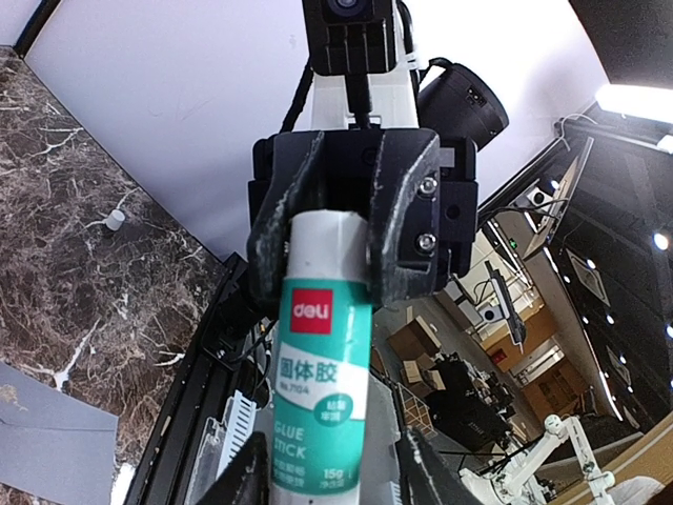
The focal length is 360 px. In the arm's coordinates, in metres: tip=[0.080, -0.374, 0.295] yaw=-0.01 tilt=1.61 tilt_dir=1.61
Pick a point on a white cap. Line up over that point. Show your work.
White cap: at (328, 239)
Where the gripper would land: below the picture
Offset right in the picture ≈ -0.043 m
Offset up in the picture ≈ 0.012 m
Picture right, in the arm's axes = (cos(yaw), sin(yaw)) = (cos(-0.01), sin(-0.01)) = (1.000, -0.010)
Picture up, in the arm's axes = (-sin(yaw), cos(yaw)) = (0.010, 1.000)
Move = offset right × picture right + offset up × picture up = -0.043 × (1.000, -0.010) + 0.012 × (0.010, 1.000) = (-0.043, 0.012) m
Goal = tip + move = (0.080, -0.374) + (-0.043, 0.012) = (0.037, -0.362) m
Length of the move = √((-0.043)² + 0.012²) = 0.045 m
Already lined up (within 0.02 m)? 0.045 ≥ 0.02, so no
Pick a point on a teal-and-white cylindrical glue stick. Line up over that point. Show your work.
Teal-and-white cylindrical glue stick: at (326, 305)
Where the gripper would land: below the picture
Offset right in the picture ≈ -0.035 m
Offset up in the picture ≈ 0.002 m
Picture right, in the arm's axes = (cos(yaw), sin(yaw)) = (cos(-0.01), sin(-0.01)) = (1.000, -0.010)
Picture up, in the arm's axes = (-sin(yaw), cos(yaw)) = (0.010, 1.000)
Move = offset right × picture right + offset up × picture up = -0.035 × (1.000, -0.010) + 0.002 × (0.010, 1.000) = (-0.035, 0.002) m
Goal = tip + move = (0.080, -0.374) + (-0.035, 0.002) = (0.045, -0.372) m
Length of the move = √((-0.035)² + 0.002²) = 0.035 m
Already lined up (within 0.02 m)? 0.035 ≥ 0.02, so no
